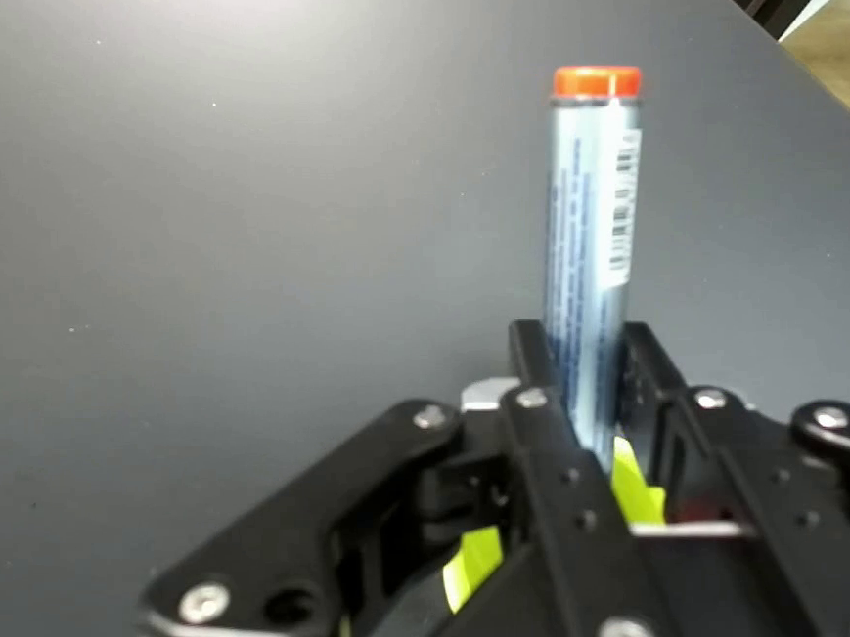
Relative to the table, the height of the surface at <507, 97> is 0.000 m.
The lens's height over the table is 0.346 m.
